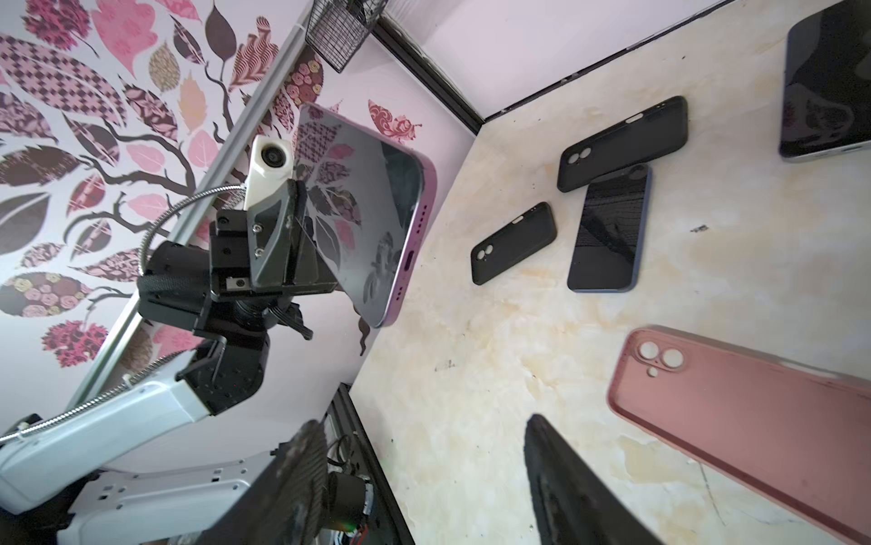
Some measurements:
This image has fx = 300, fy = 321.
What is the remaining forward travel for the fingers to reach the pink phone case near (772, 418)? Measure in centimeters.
Around 6.5 centimeters forward.
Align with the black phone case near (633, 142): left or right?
That's right.
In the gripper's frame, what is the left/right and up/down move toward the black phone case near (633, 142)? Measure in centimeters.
It's 26.3 centimeters right and 3.8 centimeters up in the gripper's frame.
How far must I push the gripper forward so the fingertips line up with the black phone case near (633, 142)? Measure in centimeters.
Looks like 32.9 centimeters.
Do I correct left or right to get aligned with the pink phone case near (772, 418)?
Should be right.
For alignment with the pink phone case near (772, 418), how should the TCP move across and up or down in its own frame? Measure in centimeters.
To center the pink phone case near (772, 418) on the tool axis, the gripper moves 22.3 centimeters right and 8.4 centimeters down.
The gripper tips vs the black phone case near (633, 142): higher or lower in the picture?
The gripper tips are lower in the picture.
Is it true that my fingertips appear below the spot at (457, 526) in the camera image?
No.
